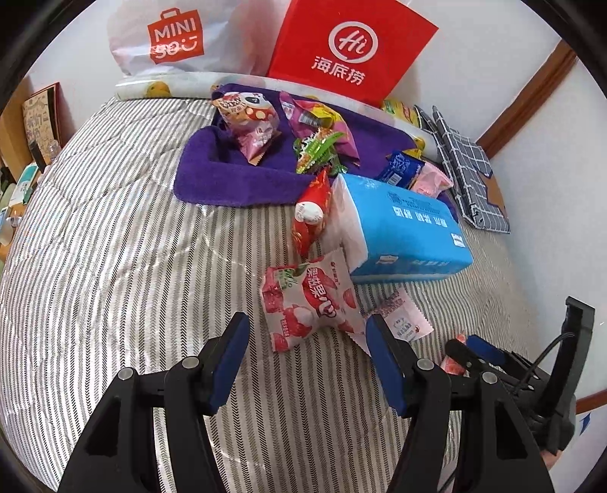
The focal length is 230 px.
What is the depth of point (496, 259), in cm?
37.2
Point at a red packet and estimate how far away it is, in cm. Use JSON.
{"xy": [313, 212], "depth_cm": 17.0}
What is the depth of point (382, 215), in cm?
17.7
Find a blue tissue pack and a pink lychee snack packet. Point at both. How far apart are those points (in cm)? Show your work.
Blue tissue pack: pixel (402, 228), depth ≈ 18.0 cm
Pink lychee snack packet: pixel (307, 303), depth ≈ 15.6 cm
Offset across the image ≈ 9.6 cm
Depth offset = 18.0 - 15.6 = 2.4 cm
Distance = √(offset across the image² + depth offset²) = √(9.6² + 2.4²) = 9.9 cm
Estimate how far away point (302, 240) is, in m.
0.18
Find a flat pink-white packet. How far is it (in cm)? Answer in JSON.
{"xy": [402, 315], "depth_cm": 19.1}
